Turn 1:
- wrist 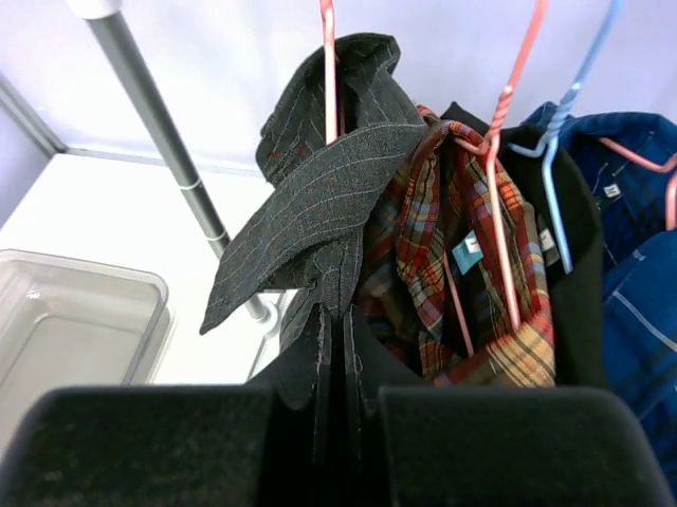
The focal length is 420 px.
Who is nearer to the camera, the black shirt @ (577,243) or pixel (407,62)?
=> The black shirt @ (577,243).
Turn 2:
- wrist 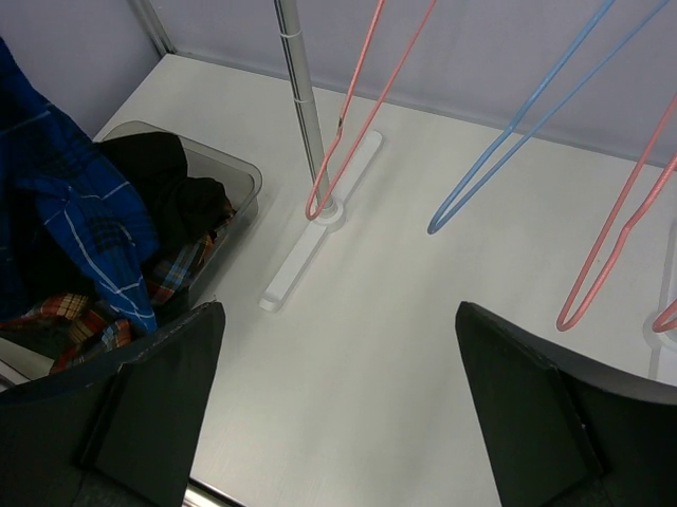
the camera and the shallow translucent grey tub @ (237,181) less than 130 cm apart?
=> yes
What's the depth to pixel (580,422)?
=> Around 7.3 cm.
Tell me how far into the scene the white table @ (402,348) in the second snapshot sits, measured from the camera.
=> It's about 57.7 cm away.
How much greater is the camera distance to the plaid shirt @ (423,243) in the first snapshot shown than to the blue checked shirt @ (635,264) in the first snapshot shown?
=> Approximately 11.6 cm.
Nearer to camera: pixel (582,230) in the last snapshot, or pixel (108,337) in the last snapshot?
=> Pixel (108,337) in the last snapshot, it seems.
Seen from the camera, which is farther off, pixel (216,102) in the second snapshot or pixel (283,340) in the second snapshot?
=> Farther: pixel (216,102) in the second snapshot
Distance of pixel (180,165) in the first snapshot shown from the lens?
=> It's about 33.5 cm away.
